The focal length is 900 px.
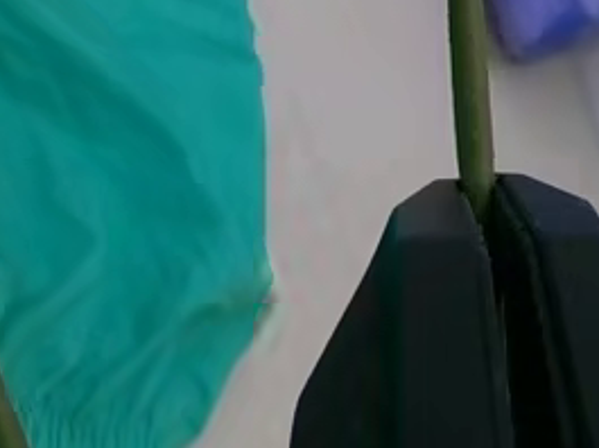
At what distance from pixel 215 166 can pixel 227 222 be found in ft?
0.071

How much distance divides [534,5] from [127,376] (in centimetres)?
36.5

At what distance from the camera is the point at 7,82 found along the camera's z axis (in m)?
0.238

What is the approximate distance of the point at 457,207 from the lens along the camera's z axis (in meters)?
0.087

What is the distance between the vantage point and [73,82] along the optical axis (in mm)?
255

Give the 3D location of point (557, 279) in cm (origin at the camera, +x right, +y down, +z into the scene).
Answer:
(2.1, 0.5, 7.3)

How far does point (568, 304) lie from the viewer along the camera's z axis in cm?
7.0

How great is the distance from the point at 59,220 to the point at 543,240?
181 millimetres

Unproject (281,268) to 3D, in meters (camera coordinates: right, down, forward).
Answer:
(-0.006, 0.016, 0.333)

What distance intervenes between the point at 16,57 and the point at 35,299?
0.214 ft

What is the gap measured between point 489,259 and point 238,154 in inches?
8.99

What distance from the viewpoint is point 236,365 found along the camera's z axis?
0.911 feet

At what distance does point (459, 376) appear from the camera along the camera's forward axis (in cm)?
6.6

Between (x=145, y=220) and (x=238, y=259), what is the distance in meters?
0.033

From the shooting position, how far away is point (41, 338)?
22.3 cm

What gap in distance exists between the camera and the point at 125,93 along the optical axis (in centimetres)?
26.4

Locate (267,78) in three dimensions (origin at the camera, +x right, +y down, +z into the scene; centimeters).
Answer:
(-1.2, -5.7, 34.8)

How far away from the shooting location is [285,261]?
33.6 cm
